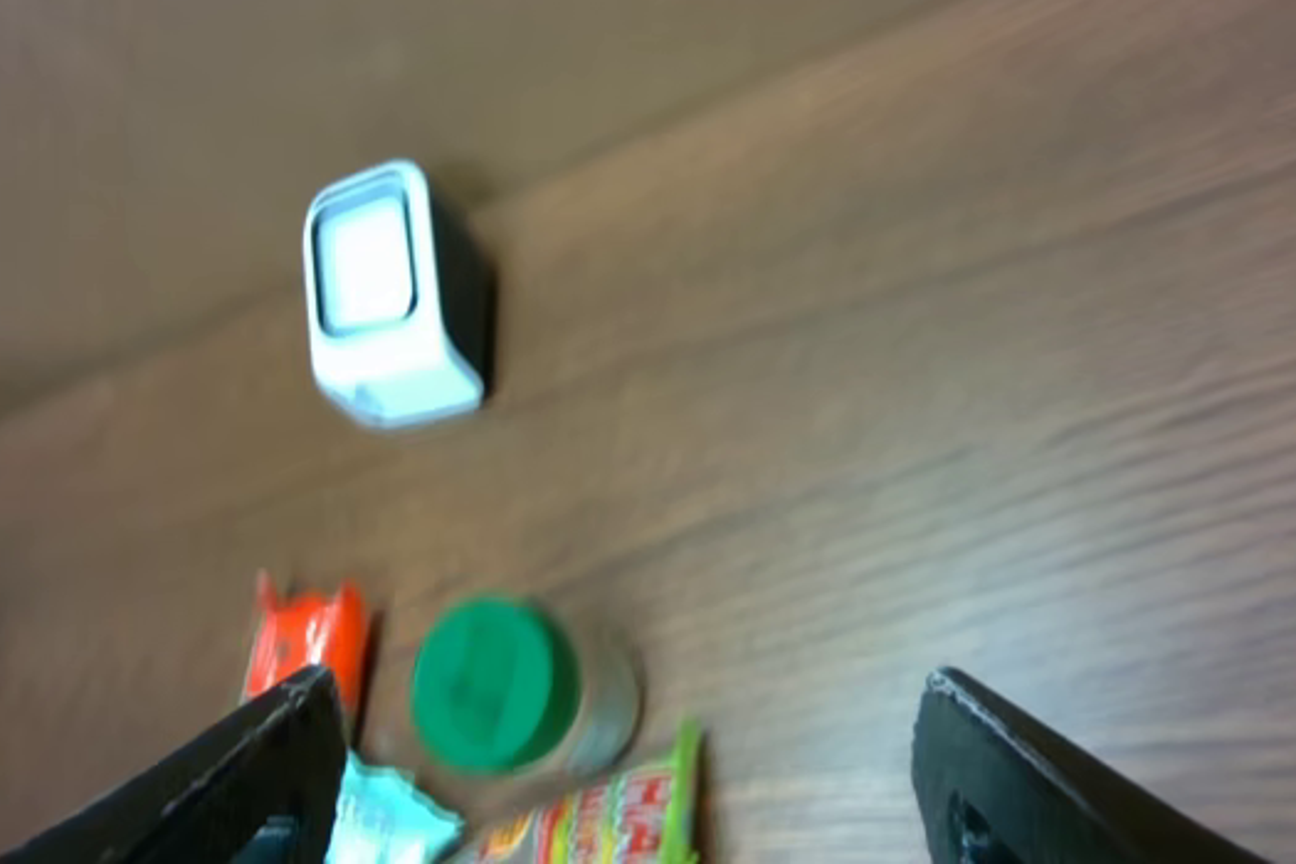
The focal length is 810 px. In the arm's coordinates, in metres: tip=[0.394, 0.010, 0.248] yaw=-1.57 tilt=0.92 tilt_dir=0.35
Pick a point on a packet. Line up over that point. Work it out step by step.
Packet: at (618, 823)
Spot straight below the gripper: (898, 753)
Offset right in the image ≈ -0.102 m
Offset up in the image ≈ -0.026 m
Image right, in the arm's axes = (cos(yaw), sin(yaw)) = (cos(-1.57), sin(-1.57)) = (0.001, -1.000)
Image up, in the arm's axes = (-sin(yaw), cos(yaw)) = (1.000, 0.001)
Move = offset right · image right + offset up · image up = -0.102 · (0.001, -1.000) + (-0.026) · (1.000, 0.001) = (-0.026, 0.102) m
Target = tip + move = (0.394, 0.010) + (-0.026, 0.102) = (0.368, 0.112) m
Distance to move = √((-0.026)² + 0.102²) = 0.105 m
Already lined up (within 0.02 m)? 0.105 ≥ 0.02, so no
